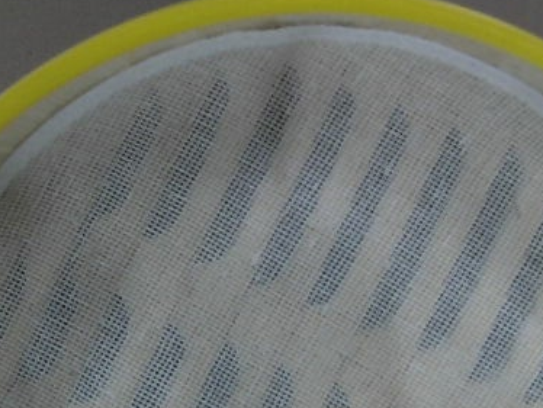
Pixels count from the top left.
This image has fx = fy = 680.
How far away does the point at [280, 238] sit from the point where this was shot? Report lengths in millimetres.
178 millimetres.
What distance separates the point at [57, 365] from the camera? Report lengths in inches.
7.1 inches.
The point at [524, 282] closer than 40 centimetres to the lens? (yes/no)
Yes.
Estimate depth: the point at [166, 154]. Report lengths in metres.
0.178 metres.
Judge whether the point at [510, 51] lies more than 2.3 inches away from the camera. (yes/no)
Yes.
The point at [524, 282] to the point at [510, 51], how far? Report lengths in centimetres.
6.5 centimetres.
